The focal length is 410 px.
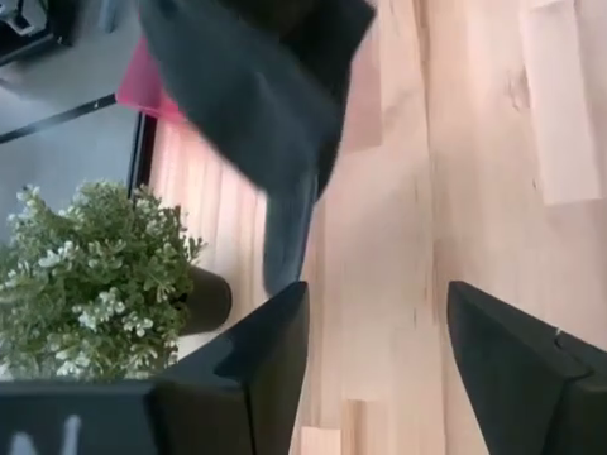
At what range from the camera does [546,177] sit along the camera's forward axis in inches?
12.63

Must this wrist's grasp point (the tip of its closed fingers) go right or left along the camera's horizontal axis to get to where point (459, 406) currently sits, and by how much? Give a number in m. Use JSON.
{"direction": "right", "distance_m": 0.104}

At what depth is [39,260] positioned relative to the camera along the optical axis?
0.291 meters

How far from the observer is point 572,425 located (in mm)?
54

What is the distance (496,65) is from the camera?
14.44 inches

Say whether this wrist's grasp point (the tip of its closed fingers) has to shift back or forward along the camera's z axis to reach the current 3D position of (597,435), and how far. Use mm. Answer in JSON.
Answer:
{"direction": "back", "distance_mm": 59}

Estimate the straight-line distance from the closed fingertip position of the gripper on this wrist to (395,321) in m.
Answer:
0.267

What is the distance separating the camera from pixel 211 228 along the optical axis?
50.4cm

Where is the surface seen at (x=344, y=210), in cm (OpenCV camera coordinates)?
(4.2, -1.7, 41.5)

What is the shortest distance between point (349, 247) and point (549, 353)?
0.338m

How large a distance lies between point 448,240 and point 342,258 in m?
0.105

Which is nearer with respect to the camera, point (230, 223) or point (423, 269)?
point (423, 269)

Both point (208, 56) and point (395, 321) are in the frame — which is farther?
point (395, 321)

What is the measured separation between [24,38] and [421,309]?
314.2 cm

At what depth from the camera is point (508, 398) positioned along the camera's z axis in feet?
0.234

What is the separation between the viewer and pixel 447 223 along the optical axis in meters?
0.356

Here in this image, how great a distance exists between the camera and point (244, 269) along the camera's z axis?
462 mm

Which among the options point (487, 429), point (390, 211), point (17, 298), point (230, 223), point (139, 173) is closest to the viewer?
point (487, 429)

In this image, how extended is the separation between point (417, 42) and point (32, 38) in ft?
9.736

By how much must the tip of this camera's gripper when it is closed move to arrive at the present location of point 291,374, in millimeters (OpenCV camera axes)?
(-23, 11, -22)

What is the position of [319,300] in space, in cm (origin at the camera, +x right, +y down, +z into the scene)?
(1.6, 7.2, 40.5)

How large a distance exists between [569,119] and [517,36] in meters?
0.100

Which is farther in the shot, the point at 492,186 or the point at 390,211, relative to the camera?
the point at 390,211

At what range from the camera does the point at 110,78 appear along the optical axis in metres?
2.351

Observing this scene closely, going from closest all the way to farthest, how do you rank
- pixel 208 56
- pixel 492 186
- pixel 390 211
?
pixel 208 56
pixel 492 186
pixel 390 211

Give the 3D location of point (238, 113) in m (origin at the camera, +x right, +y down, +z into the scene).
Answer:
(-0.026, -0.047, 0.171)

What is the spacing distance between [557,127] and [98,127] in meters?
2.409
